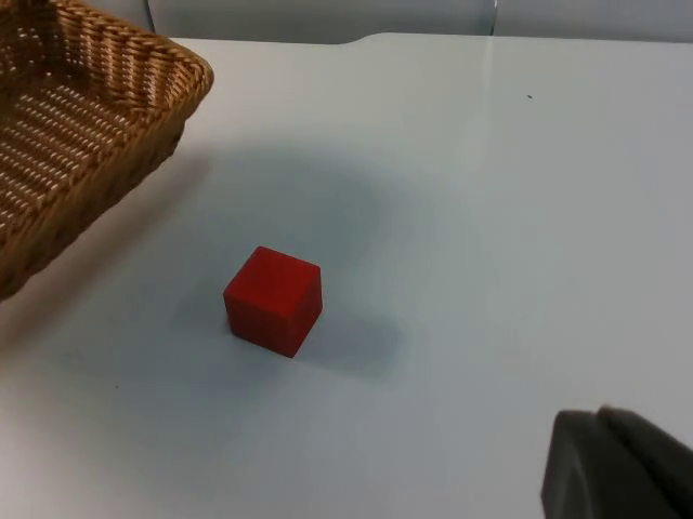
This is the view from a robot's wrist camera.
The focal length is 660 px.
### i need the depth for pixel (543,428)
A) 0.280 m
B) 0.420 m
B)

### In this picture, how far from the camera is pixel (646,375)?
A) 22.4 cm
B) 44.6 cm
B)

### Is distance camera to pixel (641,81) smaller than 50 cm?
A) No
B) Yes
A)

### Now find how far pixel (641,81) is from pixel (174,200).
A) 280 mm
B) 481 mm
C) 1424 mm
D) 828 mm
B)

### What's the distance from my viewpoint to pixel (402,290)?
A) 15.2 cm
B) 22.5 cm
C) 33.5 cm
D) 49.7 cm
D)

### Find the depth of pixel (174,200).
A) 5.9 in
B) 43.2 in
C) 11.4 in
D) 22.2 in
D)

